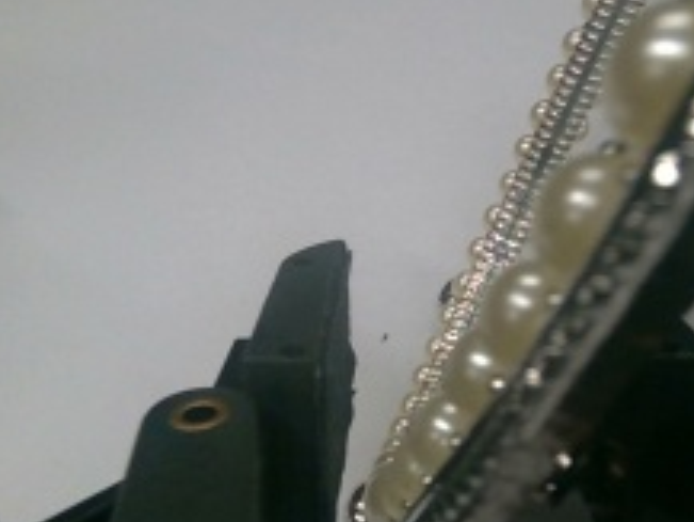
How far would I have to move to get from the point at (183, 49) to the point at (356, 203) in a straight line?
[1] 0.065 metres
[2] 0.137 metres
[2] 0.137 metres

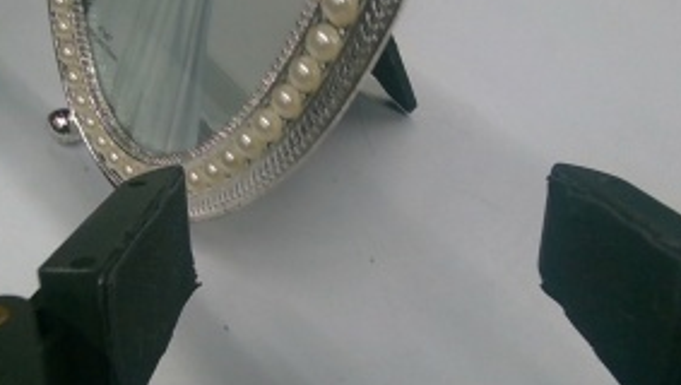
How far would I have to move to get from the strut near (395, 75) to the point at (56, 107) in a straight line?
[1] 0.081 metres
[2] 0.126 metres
[2] 0.126 metres

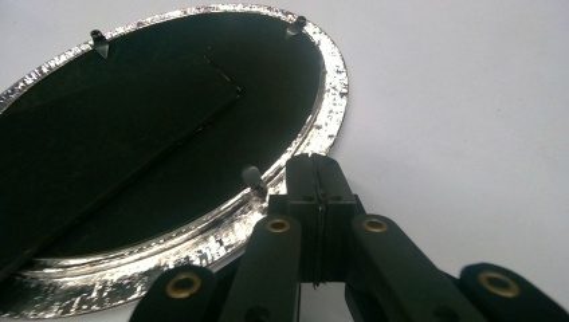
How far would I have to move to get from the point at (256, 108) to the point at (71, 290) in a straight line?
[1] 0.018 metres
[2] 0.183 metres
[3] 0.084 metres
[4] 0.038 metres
[3] 0.084 metres

